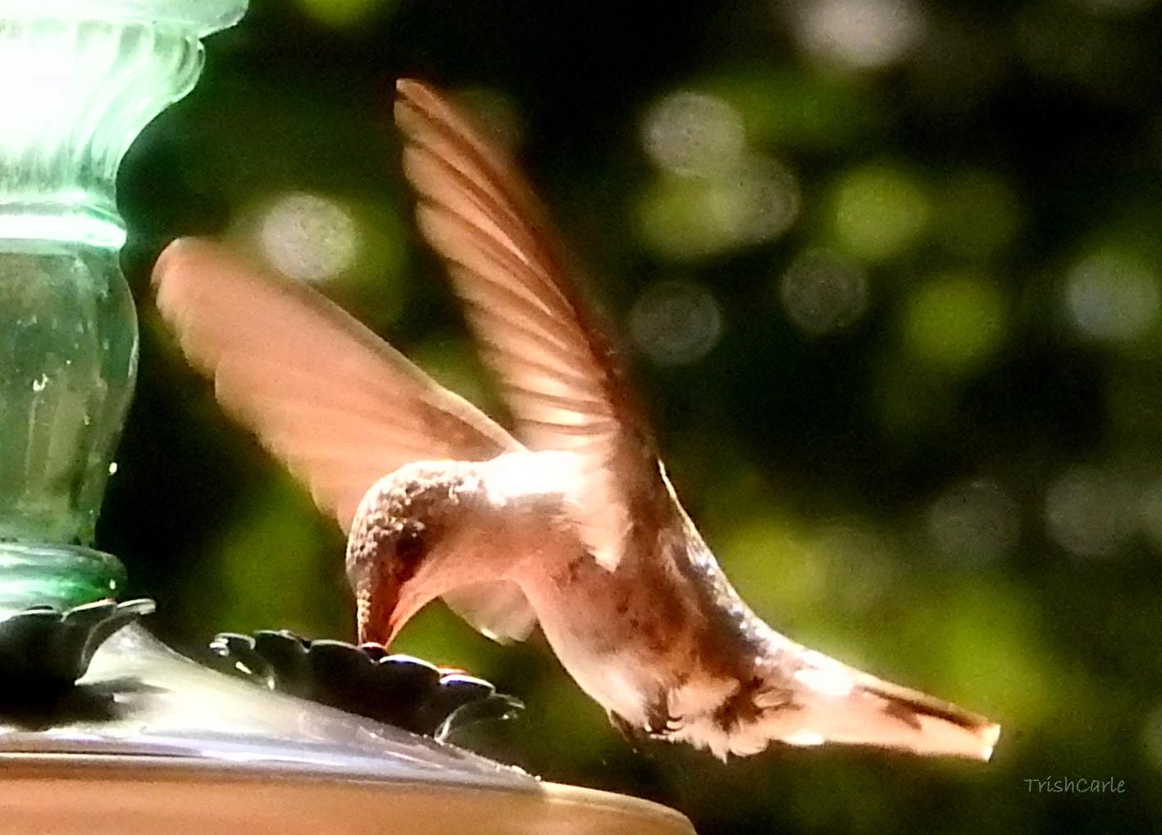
Query: distance from camera to the dark flower-shaped feeder port at [364, 681]?
1) 65.8cm
2) 32.0cm
Result: 2)
Query: Need to know how long the dark flower-shaped feeder port at [364, 681] is before moving on.
1) 6.6cm
2) 3.4cm
Result: 2)
